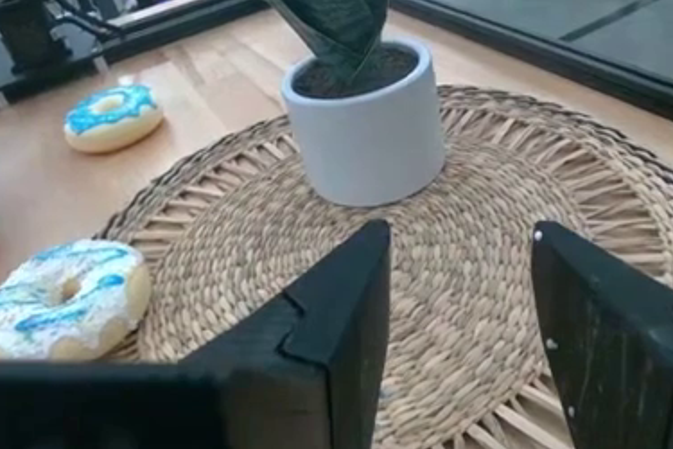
the cream-white donut at (67,308) left/right of gripper = Left
wrist cam up-down from the gripper axis to the cream-white donut at (67,308) = 117 millimeters down
side shift to align with the white pot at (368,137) = 33 millimeters left
forward fingertip travel left to the white pot = 228 millimeters
the cream-white donut at (67,308) along-axis offset from fingertips = 151 millimeters
